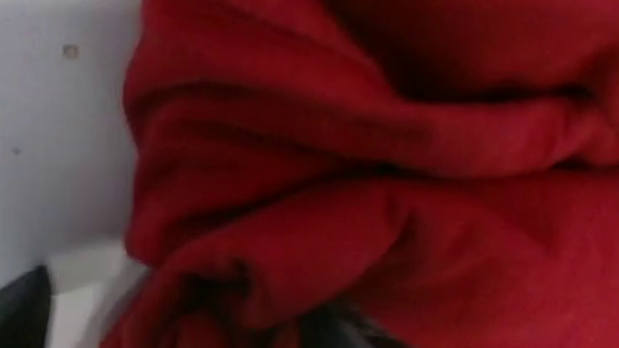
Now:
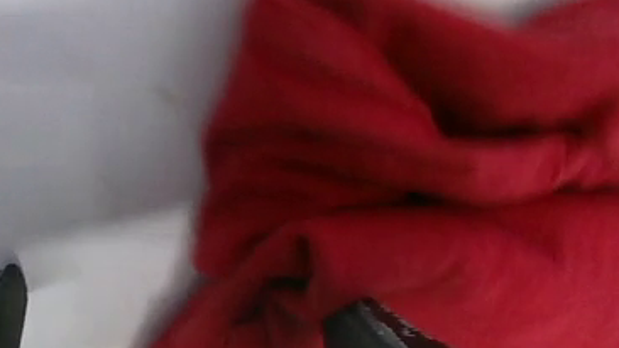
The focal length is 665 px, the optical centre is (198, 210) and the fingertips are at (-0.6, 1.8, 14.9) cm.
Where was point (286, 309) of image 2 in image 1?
[230, 302]
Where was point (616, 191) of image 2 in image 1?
out of view
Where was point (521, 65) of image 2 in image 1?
[495, 5]
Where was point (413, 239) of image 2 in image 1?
[373, 225]
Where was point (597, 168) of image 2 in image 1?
[611, 140]
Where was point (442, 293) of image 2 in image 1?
[412, 290]
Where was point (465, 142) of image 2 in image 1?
[429, 104]
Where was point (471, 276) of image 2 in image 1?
[446, 270]
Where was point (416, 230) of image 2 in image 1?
[378, 215]
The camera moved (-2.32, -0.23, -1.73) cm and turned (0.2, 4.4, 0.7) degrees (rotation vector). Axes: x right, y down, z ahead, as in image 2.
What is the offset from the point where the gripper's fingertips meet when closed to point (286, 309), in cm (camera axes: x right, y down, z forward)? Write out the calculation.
Same point in image 1: (230, 302)
Lens distortion: small
Corrected for the turn = (230, 302) rotated by (-0.2, -4.4, -0.7) degrees = (180, 304)
Disparity in x = 180 - 286 = -106 px
Pixels from centre = 180 - 198 = -18 px
Depth = (focal length × move right - pixels from centre × move ahead) / disparity = (665 × (-2.32) - (-18) × (-1.73)) / (-106) = (-1542.8 - 31.14) / (-106) = -1573.94 / (-106) = 14.8 cm
Right of the camera = (x - centre x) × depth / focal length = (286 - 198) × 14.8 / 665 = 2.0 cm
Down from the camera = (y - centre y) × depth / focal length = (309 - 210) × 14.8 / 665 = 2.2 cm
Offset = (right, down, depth) - fingertips = (2.0, 2.2, 14.8) - (-0.6, 1.8, 14.9) = (2.6, 0.4, -0.1) cm
If I closed now, would that point be between the fingertips? maybe
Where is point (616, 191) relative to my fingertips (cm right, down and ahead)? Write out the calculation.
Same point in image 1: out of view, so can't triangulate
Depth ≈ 17.8 cm
Right of the camera = (x - centre x) × depth / focal length = (616 - 198) × 17.8 / 665 = 11.2 cm
Down from the camera = (y - centre y) × depth / focal length = (191 - 210) × 17.8 / 665 = -0.5 cm
Offset = (right, down, depth) - fingertips = (11.2, -0.5, 17.8) - (-0.6, 1.8, 14.9) = (11.8, -2.3, 2.9) cm
If I closed now, would that point be between the fingertips? no
